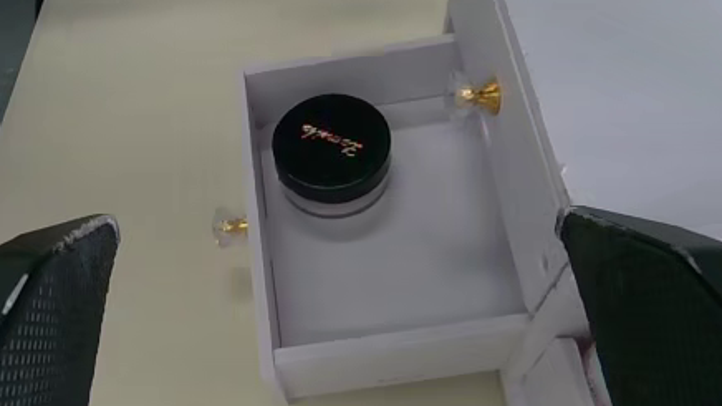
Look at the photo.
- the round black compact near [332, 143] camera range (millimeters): 278
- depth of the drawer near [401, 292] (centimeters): 27.5
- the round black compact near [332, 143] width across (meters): 0.049
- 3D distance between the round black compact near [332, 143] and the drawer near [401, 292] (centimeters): 7.0
